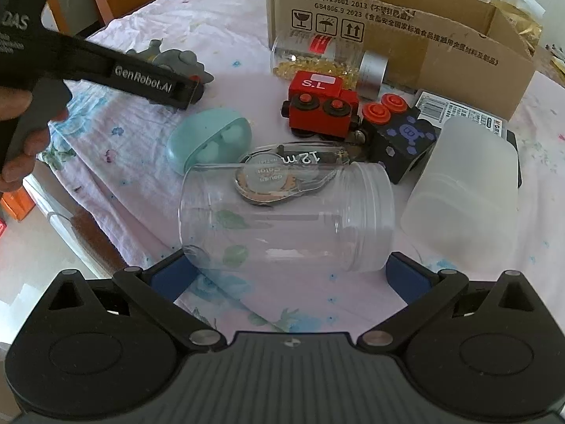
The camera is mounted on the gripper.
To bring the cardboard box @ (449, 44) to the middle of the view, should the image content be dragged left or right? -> Left
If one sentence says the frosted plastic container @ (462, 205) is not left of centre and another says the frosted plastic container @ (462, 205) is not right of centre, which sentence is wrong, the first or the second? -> The second
